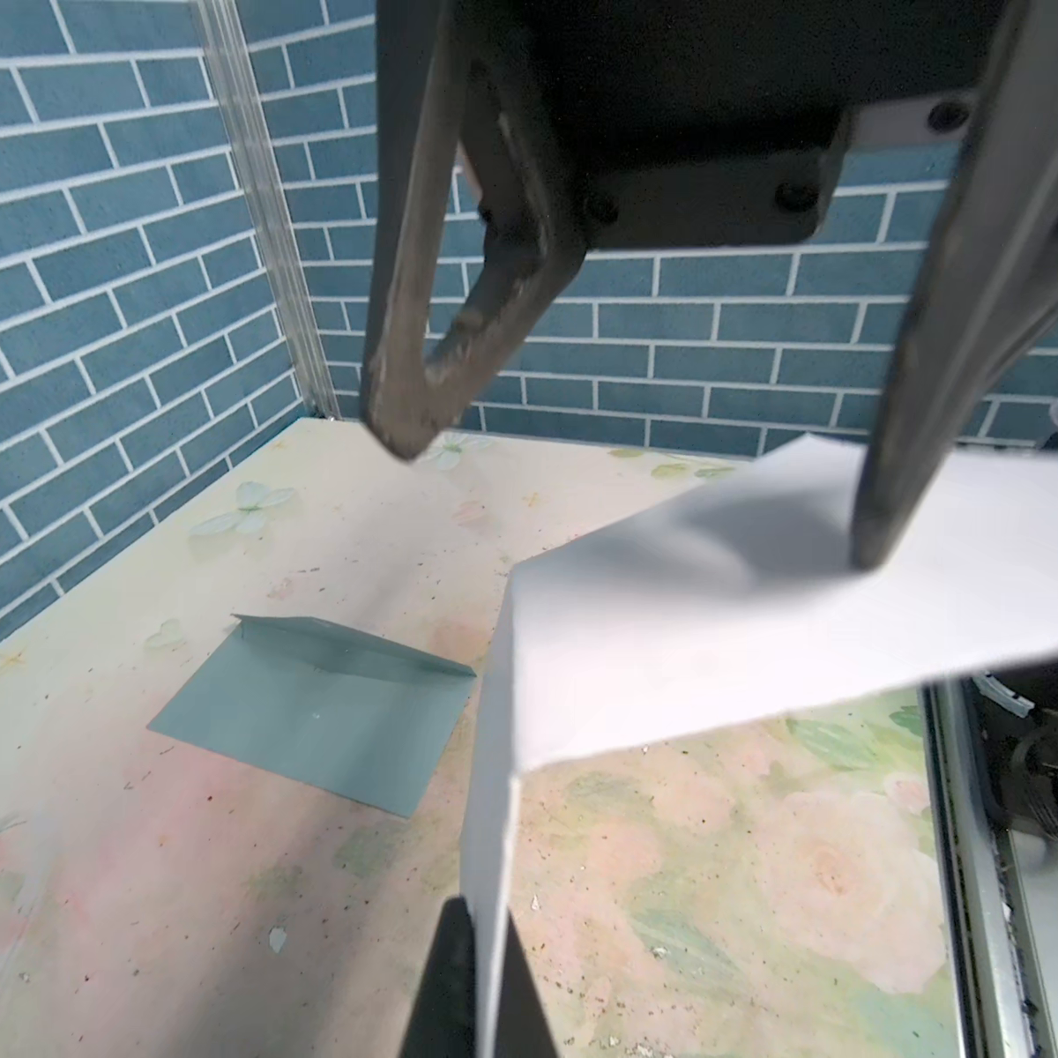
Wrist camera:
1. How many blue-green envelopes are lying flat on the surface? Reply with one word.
One
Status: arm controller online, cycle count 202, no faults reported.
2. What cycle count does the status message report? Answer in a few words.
202 cycles
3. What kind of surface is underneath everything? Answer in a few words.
A pale floral-patterned tabletop
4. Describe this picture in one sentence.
A dark gripper is close to a folded white sheet of paper, with a blue-green envelope lying on a floral surface and blue brick-patterned walls behind.
5. width check, the thing at x=315, y=715 vs 20 centimetres: is it wider
no
